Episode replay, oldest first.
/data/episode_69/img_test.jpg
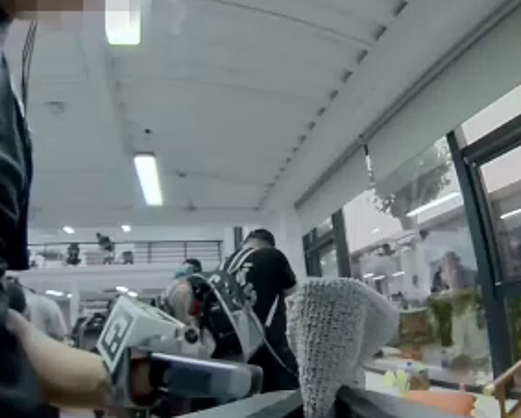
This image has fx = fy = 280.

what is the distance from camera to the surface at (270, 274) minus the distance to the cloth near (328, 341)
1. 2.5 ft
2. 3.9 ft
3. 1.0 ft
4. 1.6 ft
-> 2
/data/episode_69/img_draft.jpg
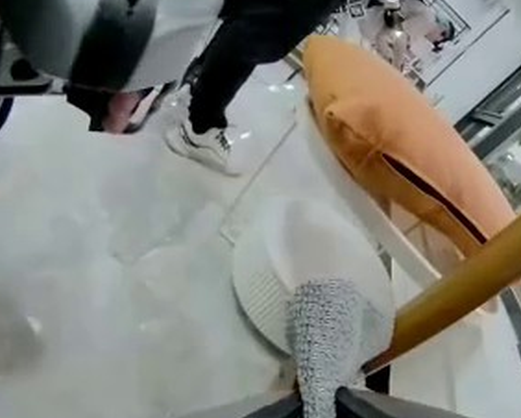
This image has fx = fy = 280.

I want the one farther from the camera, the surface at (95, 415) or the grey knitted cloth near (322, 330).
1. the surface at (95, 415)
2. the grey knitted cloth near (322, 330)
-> 1
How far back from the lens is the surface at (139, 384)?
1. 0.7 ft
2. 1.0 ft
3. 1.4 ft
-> 3
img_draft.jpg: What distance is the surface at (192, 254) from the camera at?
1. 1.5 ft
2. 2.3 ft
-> 2
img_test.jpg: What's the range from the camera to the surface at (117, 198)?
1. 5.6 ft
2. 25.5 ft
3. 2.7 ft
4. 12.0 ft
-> 4
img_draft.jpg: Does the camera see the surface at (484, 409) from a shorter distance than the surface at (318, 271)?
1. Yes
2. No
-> 1
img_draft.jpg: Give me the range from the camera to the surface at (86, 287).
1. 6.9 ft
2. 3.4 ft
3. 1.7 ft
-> 3
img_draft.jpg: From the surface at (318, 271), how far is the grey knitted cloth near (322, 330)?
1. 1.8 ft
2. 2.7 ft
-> 1
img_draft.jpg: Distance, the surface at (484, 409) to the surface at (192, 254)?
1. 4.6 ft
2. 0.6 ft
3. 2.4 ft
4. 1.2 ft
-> 3
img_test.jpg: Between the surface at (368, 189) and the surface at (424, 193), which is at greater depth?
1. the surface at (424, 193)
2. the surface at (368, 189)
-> 2
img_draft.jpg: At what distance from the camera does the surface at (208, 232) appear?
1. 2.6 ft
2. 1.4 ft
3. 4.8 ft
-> 1
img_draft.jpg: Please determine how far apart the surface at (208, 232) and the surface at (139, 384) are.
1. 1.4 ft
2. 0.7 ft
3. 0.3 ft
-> 1
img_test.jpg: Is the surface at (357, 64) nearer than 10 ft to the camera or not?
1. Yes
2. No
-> 1
